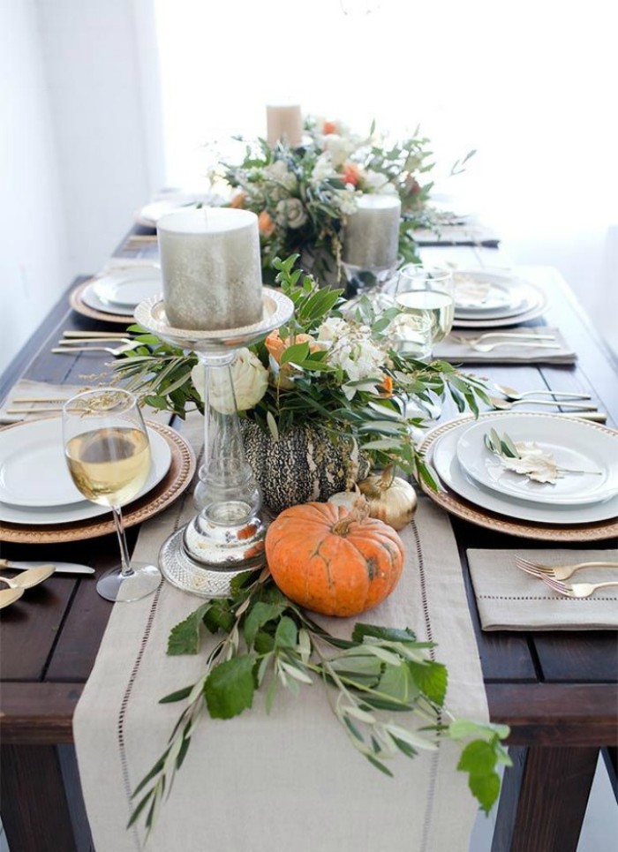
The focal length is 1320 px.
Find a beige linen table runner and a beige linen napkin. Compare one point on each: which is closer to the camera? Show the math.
Beige linen table runner: pixel (279, 746), depth ≈ 115.4 cm
Beige linen napkin: pixel (506, 350), depth ≈ 186.2 cm
Comparison: 115.4 < 186.2
Closer: beige linen table runner
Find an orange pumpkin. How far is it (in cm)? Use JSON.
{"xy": [333, 558], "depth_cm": 120.7}
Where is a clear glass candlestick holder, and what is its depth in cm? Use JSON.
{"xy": [222, 465], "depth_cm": 130.2}
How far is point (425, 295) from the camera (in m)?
1.646
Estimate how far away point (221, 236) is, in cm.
114.3
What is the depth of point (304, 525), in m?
1.241
